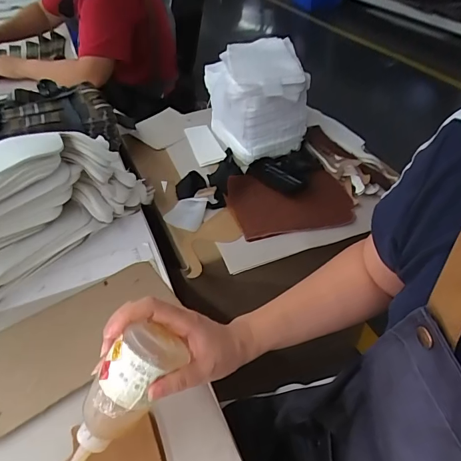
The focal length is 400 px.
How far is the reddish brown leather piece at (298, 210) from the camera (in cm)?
69.3
